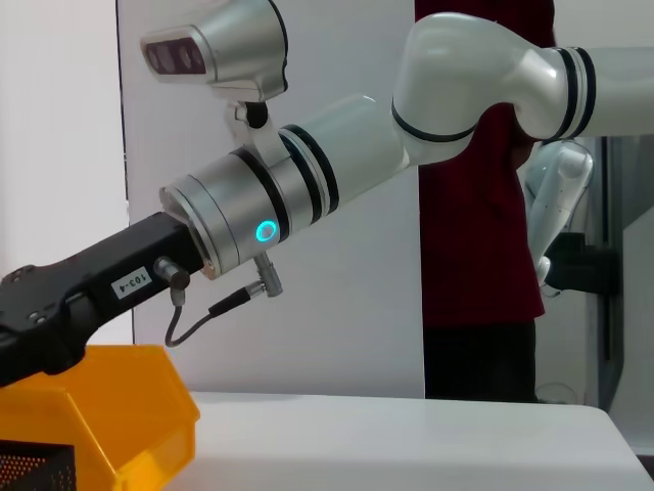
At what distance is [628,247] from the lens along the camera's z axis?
176.8cm

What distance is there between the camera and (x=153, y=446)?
466 mm

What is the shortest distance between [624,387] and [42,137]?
1.690 meters

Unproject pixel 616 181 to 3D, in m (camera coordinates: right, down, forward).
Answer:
(0.851, -0.191, 1.805)

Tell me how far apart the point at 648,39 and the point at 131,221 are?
1.756 metres

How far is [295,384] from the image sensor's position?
0.839 metres

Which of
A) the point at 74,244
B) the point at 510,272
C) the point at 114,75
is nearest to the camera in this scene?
the point at 74,244

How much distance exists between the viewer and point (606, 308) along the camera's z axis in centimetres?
184.3

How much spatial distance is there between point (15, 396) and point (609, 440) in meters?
0.538

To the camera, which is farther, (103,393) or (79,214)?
(79,214)

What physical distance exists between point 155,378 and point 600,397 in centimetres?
171.2

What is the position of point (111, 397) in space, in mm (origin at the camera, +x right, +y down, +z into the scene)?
(-181, 130, 546)

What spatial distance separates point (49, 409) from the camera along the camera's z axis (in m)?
0.417

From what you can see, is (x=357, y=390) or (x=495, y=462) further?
(x=357, y=390)

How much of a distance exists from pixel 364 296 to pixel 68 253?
36.7 centimetres

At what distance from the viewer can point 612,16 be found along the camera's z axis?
1927mm

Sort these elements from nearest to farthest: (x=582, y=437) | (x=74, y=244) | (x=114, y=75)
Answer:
1. (x=582, y=437)
2. (x=74, y=244)
3. (x=114, y=75)

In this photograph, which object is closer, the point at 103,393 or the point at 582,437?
the point at 103,393

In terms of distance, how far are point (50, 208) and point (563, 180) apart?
1.279 m

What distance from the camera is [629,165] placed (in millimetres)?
1774

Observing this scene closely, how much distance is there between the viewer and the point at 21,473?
1.137 feet

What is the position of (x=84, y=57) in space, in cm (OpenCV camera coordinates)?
(-28.8, -23.3, 76.8)

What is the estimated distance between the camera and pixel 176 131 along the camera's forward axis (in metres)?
0.847
